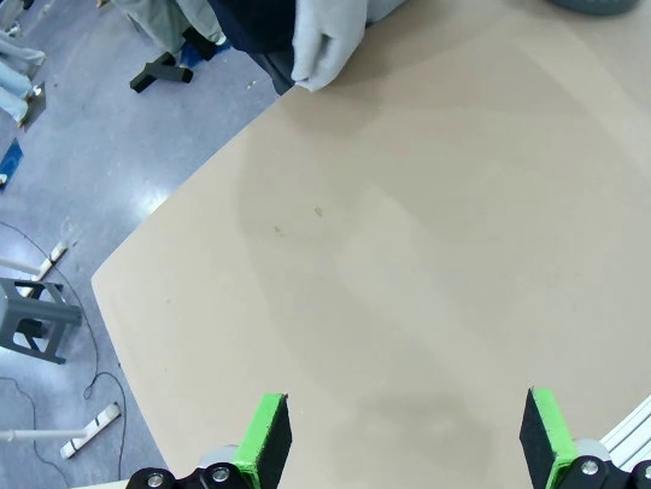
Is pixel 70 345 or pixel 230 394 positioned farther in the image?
pixel 70 345

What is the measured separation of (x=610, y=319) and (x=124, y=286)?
2.128 feet

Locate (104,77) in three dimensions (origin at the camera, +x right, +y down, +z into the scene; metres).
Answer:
(-1.379, -1.047, 2.352)

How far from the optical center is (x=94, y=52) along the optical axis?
2.511 meters

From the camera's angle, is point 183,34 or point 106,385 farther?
point 183,34

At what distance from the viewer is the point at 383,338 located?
1.507 ft

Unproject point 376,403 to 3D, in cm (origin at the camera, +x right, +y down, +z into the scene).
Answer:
(5.5, 17.0, 44.3)

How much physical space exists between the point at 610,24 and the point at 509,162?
0.269 meters

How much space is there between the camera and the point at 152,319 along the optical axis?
585mm

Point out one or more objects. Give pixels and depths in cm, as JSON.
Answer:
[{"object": "grey stool", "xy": [30, 314], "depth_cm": 163.6}]

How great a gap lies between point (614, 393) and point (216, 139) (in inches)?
69.59

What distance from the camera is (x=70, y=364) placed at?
1834mm

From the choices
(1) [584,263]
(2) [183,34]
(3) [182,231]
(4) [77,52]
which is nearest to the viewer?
(1) [584,263]

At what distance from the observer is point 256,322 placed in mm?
522

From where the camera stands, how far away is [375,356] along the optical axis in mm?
457

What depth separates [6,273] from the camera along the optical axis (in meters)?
2.279

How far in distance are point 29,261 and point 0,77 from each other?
4.830 feet

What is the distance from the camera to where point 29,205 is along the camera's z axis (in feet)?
7.617
